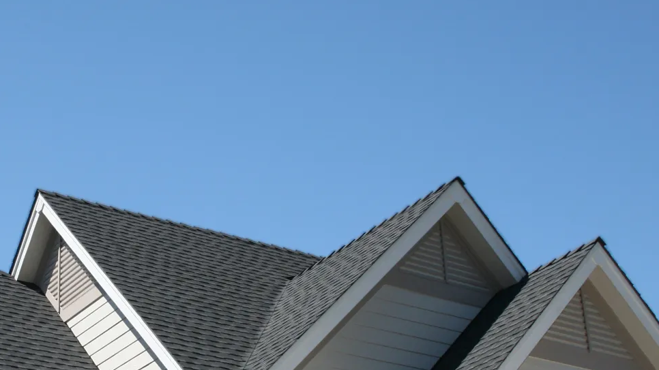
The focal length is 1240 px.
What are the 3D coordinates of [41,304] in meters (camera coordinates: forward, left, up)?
(16.76, 3.94, -1.64)

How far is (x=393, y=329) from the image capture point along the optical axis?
14777 mm

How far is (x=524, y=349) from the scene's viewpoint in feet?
44.8

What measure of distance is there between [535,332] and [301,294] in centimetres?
316

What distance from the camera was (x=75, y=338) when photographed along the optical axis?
52.4ft

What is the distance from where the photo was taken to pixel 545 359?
14.5m

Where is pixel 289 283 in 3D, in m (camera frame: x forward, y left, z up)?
(16.71, 0.54, -1.33)

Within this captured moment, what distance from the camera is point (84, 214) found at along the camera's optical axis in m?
17.1

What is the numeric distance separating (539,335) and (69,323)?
20.7ft

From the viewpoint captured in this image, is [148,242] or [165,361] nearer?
[165,361]

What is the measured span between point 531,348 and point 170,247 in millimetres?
5604

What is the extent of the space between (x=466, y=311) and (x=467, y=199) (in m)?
1.41

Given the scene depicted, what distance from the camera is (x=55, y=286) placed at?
16.9m

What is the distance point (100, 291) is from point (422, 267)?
13.5ft

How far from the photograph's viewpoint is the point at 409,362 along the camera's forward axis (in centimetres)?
1470

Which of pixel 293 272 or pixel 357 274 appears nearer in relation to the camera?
pixel 357 274

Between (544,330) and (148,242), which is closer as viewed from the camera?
(544,330)

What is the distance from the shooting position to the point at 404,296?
1509cm

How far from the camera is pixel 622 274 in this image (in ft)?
49.1

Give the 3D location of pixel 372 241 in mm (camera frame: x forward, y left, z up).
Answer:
(15612, -546, -716)

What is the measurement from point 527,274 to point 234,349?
13.1 ft
